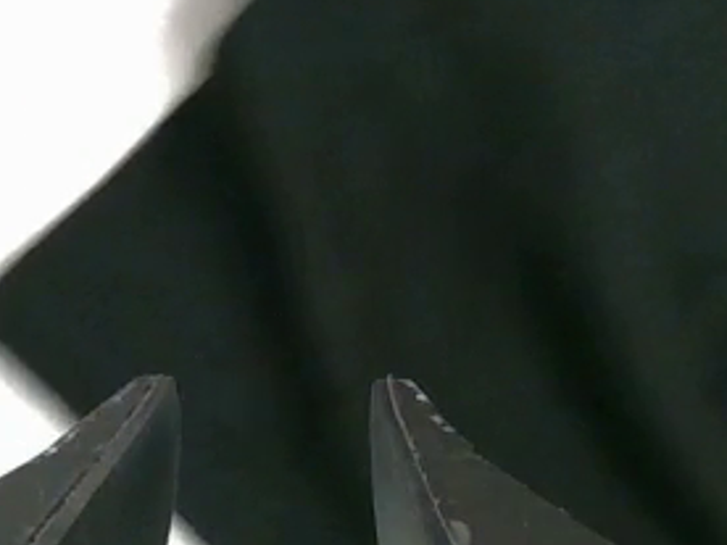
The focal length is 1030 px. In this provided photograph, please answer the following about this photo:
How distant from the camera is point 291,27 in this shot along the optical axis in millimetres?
215

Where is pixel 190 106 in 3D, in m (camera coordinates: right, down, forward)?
(-0.035, -0.033, 0.205)

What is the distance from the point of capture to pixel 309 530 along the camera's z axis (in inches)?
8.83

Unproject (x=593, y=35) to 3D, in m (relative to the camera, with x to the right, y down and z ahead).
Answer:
(0.056, -0.058, 0.255)

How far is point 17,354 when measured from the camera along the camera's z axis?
0.190m

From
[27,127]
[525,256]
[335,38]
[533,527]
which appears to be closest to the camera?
[533,527]

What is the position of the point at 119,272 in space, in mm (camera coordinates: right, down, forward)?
(-48, 0, 199)

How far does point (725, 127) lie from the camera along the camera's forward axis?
11.03 inches

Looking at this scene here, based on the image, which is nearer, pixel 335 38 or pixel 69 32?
pixel 69 32

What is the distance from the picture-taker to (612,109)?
0.258m

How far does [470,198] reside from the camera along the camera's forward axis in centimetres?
23.9

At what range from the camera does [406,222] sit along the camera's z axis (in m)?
0.231

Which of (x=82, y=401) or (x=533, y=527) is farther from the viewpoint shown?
(x=82, y=401)

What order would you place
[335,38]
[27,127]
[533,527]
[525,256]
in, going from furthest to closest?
[525,256] → [335,38] → [27,127] → [533,527]

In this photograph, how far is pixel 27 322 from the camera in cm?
19.1

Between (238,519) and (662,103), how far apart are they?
0.150 m

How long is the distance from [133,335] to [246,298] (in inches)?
0.99

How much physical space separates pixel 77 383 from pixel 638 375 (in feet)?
0.458

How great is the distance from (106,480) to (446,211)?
0.476 ft

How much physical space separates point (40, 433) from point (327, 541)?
0.229 ft

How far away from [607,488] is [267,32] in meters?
0.143

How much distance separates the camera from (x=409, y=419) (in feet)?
0.395

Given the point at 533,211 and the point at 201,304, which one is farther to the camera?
the point at 533,211
